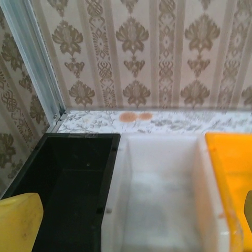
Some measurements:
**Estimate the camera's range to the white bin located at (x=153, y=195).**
30.7 cm

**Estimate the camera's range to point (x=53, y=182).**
33.6 cm

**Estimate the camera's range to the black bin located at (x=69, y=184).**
34.1 cm

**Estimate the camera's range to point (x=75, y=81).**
51.5 cm

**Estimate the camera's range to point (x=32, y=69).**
45.6 cm

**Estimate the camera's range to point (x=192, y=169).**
32.2 cm

